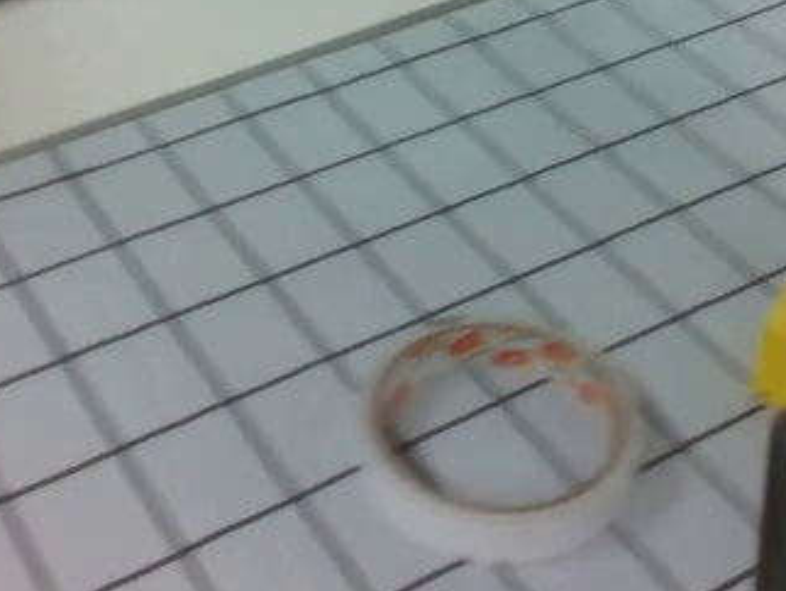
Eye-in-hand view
The tape roll located at 452,526 less wide than 40 mm?
Nope
